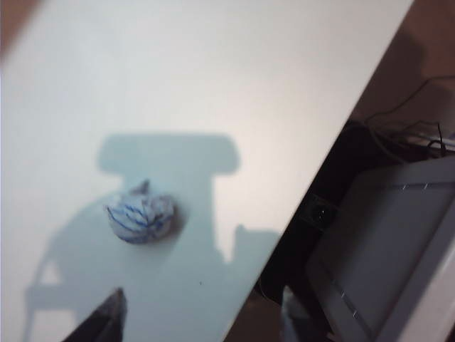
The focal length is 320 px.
### does the gripper need to shift right to line up with the ball
A) No
B) Yes
A

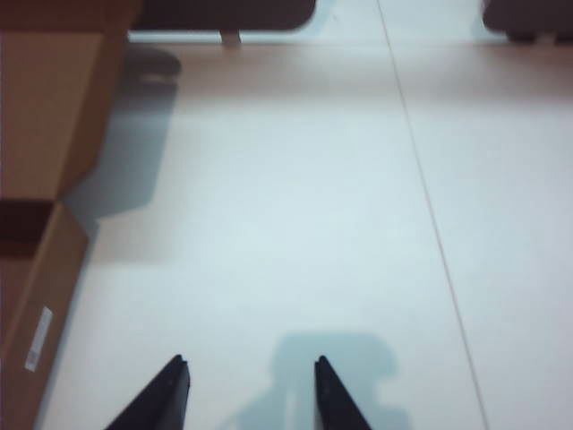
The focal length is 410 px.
### does the gripper need to shift right to line up with the box seen at (45, 135)
A) Yes
B) No
B

